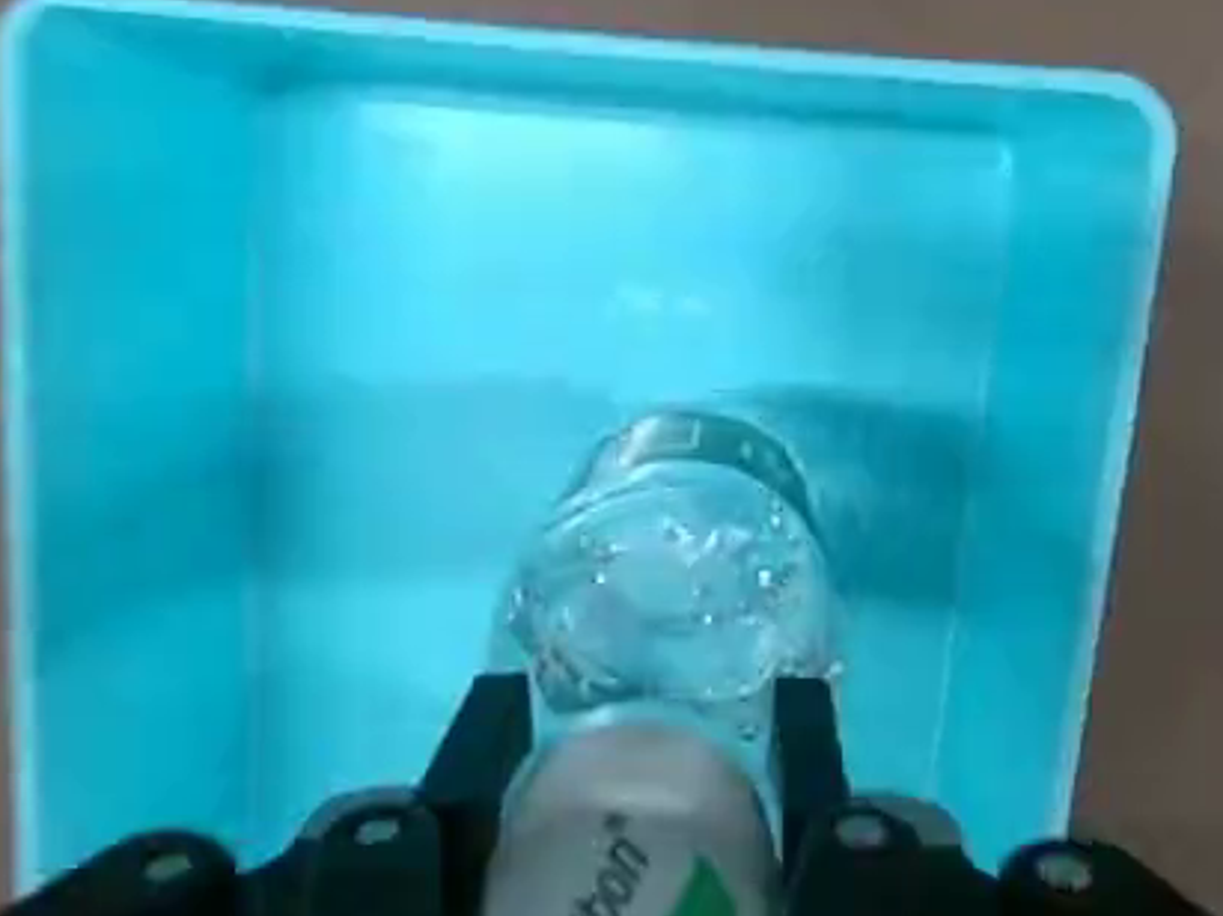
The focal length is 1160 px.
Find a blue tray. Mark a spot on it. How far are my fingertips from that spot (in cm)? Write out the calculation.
Where the fingertips would meet: pixel (655, 736), depth ≈ 15.6 cm
Blue tray: pixel (343, 272), depth ≈ 34.7 cm
Forward = object depth - fingertip depth = 34.7 - 15.6 = 19.1 cm
Right of the fingertips ≈ -10.4 cm
Down from the fingertips ≈ -7.8 cm
Total distance = √(forward² + right² + down²) = √(19.1² + (-10.4)² + (-7.8)²) = 23.1 cm
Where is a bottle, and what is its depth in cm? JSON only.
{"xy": [668, 596], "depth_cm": 17.1}
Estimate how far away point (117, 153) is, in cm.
27.4
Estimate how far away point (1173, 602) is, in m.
0.35
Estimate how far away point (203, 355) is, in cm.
32.0
